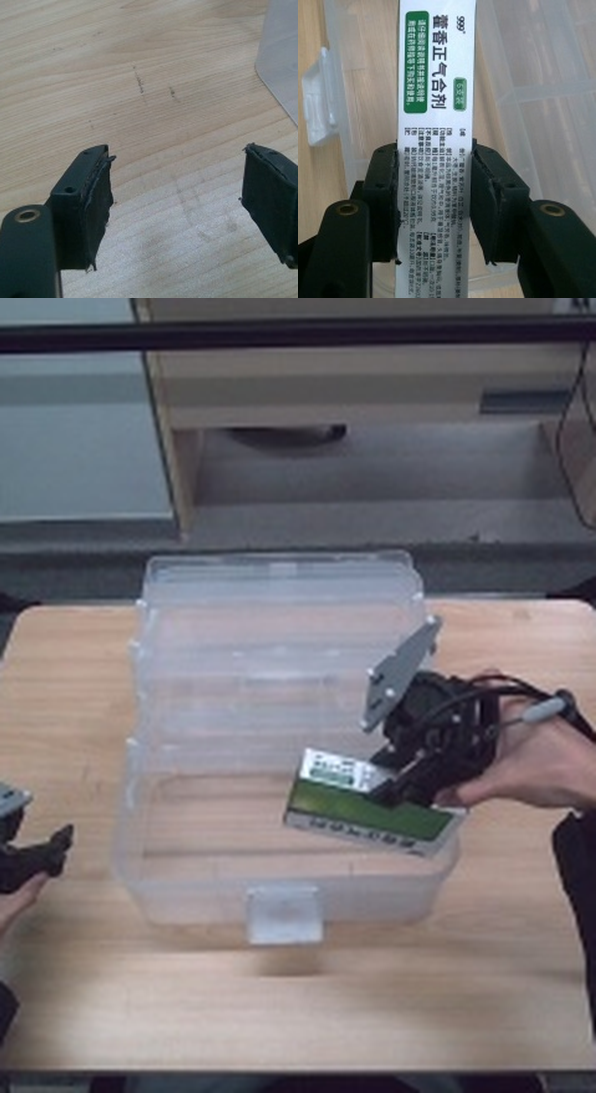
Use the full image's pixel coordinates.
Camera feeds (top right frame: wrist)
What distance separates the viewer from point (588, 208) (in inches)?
12.86

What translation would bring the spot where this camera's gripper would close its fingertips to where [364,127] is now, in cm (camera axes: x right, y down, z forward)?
(-8.5, -3.1, 17.8)

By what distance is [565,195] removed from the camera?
0.324 metres

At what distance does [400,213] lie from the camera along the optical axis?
9.5cm

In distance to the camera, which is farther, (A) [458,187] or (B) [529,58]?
(B) [529,58]

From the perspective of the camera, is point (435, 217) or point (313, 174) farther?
point (313, 174)

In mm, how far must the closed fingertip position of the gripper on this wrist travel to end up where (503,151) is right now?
217

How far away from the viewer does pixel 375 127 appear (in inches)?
11.56

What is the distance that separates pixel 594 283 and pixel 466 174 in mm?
52

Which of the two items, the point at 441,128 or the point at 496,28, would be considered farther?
the point at 496,28

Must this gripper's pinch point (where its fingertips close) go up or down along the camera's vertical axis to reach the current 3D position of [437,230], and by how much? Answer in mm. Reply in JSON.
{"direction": "down", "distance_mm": 23}

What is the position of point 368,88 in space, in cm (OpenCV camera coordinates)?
(-9.0, -6.9, 29.9)

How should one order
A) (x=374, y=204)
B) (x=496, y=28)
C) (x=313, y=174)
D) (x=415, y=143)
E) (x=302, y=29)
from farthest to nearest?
1. (x=496, y=28)
2. (x=302, y=29)
3. (x=313, y=174)
4. (x=415, y=143)
5. (x=374, y=204)

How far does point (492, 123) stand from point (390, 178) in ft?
0.840

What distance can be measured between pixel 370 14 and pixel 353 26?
1.05 inches

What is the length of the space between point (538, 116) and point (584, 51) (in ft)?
0.353

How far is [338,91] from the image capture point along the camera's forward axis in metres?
0.194

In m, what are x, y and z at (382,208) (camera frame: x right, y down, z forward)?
(-0.018, 0.016, 0.073)

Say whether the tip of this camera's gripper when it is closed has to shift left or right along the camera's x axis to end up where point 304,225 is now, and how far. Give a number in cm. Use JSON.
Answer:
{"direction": "left", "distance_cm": 13.7}

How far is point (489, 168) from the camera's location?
87 mm

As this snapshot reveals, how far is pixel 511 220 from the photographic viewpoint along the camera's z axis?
0.255 feet

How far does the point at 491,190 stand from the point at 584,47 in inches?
13.81

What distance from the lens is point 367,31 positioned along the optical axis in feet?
1.023

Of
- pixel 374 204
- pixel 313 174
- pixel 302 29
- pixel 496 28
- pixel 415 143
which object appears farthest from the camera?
pixel 496 28

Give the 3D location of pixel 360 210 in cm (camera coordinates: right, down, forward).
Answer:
(-2.3, 1.6, 6.8)

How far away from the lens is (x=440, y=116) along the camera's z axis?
0.315 ft

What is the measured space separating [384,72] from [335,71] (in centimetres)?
11.4
